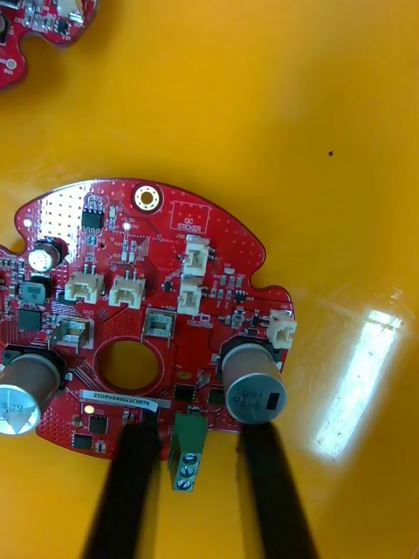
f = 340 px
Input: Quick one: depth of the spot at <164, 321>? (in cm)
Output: Somewhere near 9.7cm.
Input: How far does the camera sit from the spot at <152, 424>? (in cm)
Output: 10.6cm, roughly.
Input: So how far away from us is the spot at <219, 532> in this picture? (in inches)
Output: Looks like 4.9in.
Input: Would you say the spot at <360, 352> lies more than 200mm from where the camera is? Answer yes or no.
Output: No.
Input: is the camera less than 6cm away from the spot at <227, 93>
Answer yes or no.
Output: No.
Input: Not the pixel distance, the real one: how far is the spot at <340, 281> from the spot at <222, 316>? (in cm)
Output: 4.1cm or so.
